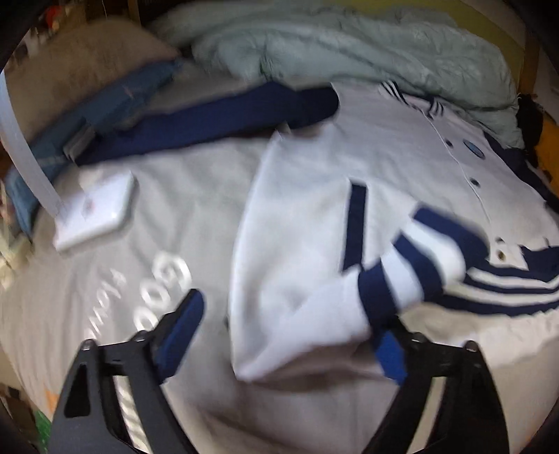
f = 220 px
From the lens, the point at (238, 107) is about 29 cm away.
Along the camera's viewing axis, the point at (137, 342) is 6 cm out.
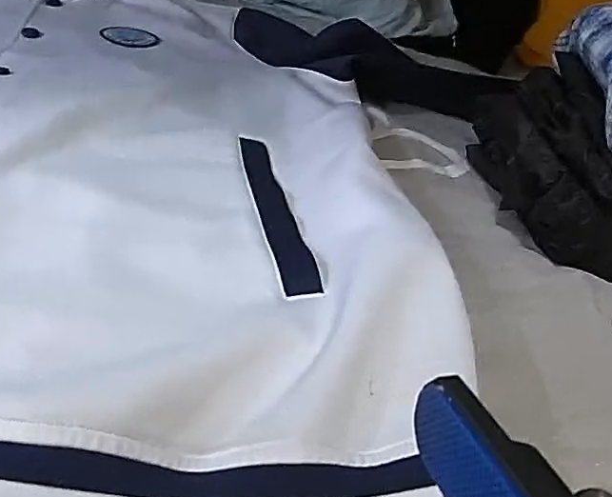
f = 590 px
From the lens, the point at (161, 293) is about 24 cm away.
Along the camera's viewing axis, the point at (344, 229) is 30 cm out.
